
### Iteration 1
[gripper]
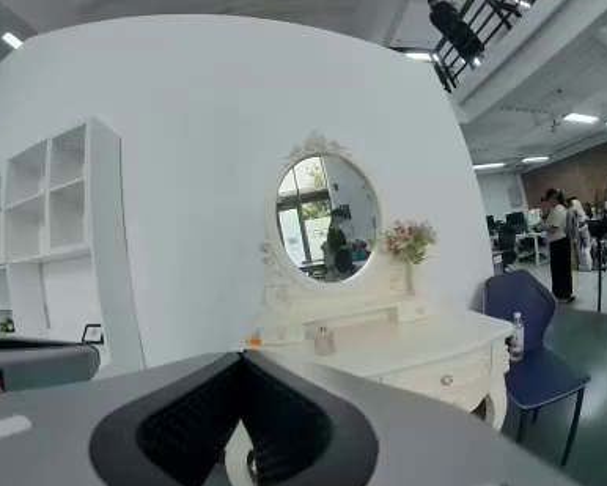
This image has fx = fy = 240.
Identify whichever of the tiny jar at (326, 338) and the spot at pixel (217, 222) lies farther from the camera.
Of the tiny jar at (326, 338) and the spot at pixel (217, 222), the more distant from the viewpoint is the spot at pixel (217, 222).
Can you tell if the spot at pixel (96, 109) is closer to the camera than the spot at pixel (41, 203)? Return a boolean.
false
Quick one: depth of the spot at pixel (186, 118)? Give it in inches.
The depth of the spot at pixel (186, 118) is 40.2 in.

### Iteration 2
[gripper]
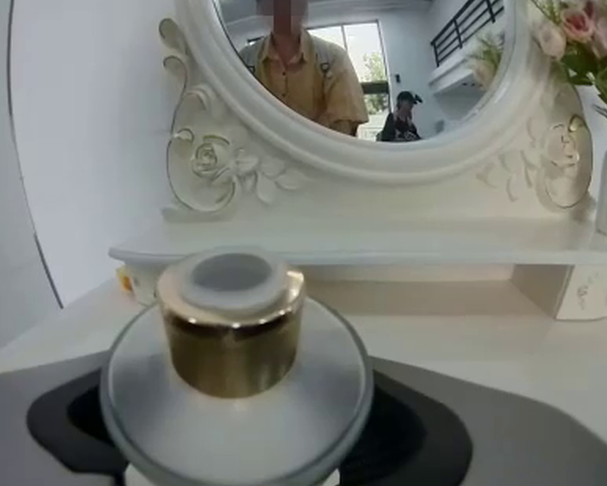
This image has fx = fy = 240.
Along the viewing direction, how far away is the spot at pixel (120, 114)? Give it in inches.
The range from the camera to the spot at pixel (120, 114) is 12.6 in.
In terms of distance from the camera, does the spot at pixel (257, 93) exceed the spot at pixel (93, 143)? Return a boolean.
false
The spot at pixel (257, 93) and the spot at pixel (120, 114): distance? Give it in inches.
The vector from the spot at pixel (257, 93) to the spot at pixel (120, 114) has a length of 11.5 in.

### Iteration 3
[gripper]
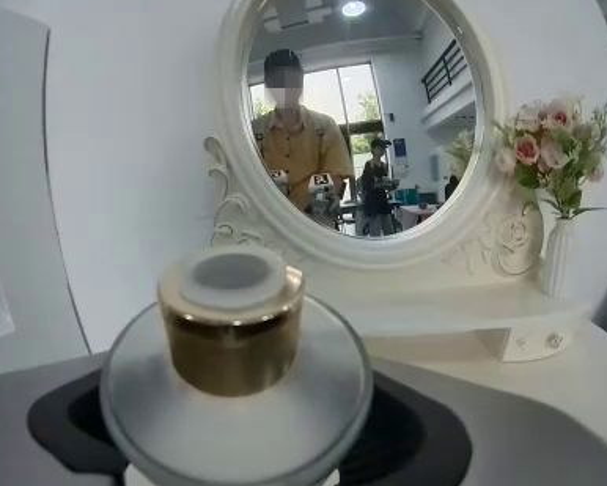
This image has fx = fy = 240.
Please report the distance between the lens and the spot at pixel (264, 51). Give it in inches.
The distance from the camera to the spot at pixel (264, 51) comes out to 14.9 in.
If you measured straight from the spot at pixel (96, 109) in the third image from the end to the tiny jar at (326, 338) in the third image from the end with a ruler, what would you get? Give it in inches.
Straight-line distance, the spot at pixel (96, 109) in the third image from the end to the tiny jar at (326, 338) in the third image from the end: 68.2 in.
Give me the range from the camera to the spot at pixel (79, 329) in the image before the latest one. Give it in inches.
The distance from the camera to the spot at pixel (79, 329) in the image before the latest one comes out to 8.2 in.
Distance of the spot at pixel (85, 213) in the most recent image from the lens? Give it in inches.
The spot at pixel (85, 213) in the most recent image lies at roughly 20.2 in from the camera.
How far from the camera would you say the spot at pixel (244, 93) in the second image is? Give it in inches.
By my estimate, the spot at pixel (244, 93) in the second image is 10.3 in from the camera.
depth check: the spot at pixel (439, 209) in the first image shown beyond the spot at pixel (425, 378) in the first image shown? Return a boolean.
true
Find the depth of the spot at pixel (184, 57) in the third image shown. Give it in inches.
In camera coordinates, the spot at pixel (184, 57) in the third image shown has a depth of 15.6 in.
